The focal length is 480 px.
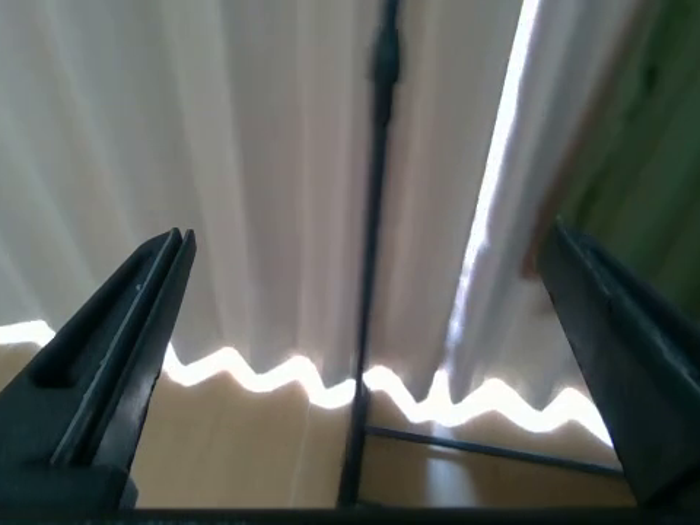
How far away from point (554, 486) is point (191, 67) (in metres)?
1.046

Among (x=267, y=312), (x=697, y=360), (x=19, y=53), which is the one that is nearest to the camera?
(x=697, y=360)

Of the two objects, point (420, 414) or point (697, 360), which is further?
point (420, 414)

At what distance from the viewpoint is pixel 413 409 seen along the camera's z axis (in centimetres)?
111.9

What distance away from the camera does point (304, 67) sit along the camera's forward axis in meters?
0.695

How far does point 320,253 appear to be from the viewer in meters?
0.912

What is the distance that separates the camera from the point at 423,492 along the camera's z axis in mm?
980

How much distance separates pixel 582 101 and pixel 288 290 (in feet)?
2.092

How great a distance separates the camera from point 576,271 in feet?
0.445

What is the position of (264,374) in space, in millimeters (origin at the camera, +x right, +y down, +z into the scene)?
(-219, 283, 1196)

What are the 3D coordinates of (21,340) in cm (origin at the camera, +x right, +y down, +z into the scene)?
(-92.7, 22.0, 128.9)

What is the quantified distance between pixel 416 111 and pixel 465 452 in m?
0.732

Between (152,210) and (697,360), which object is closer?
(697,360)

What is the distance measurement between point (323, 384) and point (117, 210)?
1.989 ft

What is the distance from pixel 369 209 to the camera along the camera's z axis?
1.945 feet

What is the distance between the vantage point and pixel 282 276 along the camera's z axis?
0.984 meters

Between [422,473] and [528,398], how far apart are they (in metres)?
0.297

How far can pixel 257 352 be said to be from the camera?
44.55 inches

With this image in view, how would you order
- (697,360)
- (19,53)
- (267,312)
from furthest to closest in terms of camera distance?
(267,312) > (19,53) > (697,360)

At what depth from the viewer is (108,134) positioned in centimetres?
79.1

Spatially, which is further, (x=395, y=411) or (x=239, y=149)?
(x=395, y=411)

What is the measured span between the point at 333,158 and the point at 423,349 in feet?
1.574

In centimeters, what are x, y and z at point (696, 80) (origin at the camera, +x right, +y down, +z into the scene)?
(36.5, -19.2, 51.9)
